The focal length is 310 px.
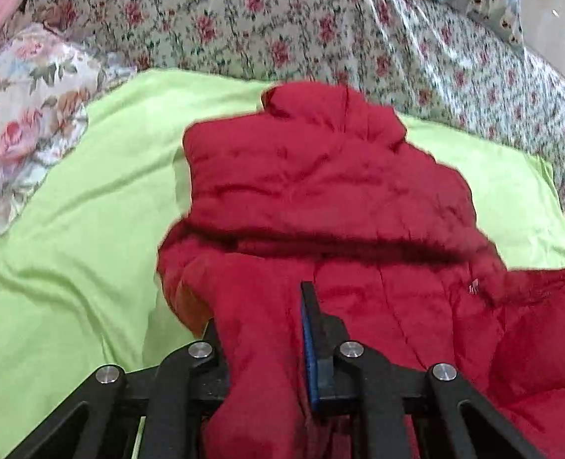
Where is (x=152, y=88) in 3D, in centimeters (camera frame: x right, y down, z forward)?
(-22.1, -23.9, 45.1)

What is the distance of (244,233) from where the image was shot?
298 mm

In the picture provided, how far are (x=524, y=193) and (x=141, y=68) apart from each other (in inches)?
36.84

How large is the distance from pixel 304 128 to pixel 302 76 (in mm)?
253

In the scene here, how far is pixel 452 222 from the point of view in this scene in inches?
15.08

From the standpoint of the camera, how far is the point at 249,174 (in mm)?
321

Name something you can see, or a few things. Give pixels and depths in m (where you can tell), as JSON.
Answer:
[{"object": "red quilted jacket", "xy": [338, 204], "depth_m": 0.326}, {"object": "lime green sheet", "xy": [39, 263], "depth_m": 0.251}, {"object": "rose-print pillow", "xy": [0, 124]}]

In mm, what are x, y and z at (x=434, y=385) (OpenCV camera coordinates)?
(40, 42, 67)

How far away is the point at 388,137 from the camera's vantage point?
48.2cm

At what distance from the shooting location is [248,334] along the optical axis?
0.094 metres

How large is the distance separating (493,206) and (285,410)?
64.2 centimetres

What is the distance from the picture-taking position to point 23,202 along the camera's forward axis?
0.285 meters

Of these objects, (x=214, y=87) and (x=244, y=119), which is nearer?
(x=244, y=119)

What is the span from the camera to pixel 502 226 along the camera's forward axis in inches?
19.58

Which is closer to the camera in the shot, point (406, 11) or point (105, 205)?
point (105, 205)

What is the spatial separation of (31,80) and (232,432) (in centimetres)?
50.2

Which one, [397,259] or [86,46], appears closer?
[397,259]

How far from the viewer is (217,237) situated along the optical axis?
0.997 ft
